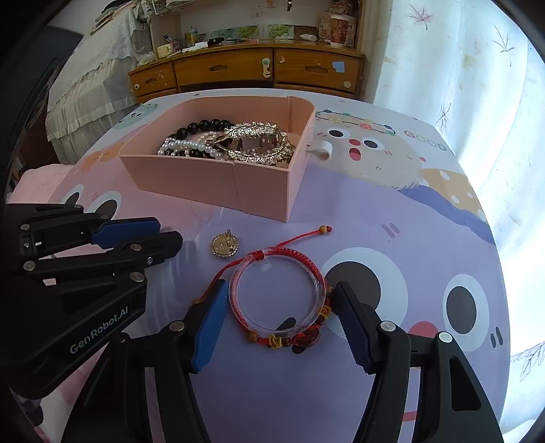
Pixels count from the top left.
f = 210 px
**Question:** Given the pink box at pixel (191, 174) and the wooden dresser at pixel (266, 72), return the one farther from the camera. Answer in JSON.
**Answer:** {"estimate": "wooden dresser"}

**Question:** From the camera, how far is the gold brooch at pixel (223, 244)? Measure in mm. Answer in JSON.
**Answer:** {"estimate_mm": 141}

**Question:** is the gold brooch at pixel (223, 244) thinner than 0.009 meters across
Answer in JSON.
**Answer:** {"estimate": false}

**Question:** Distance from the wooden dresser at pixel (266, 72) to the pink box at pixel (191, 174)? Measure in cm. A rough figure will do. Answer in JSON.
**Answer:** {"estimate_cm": 81}

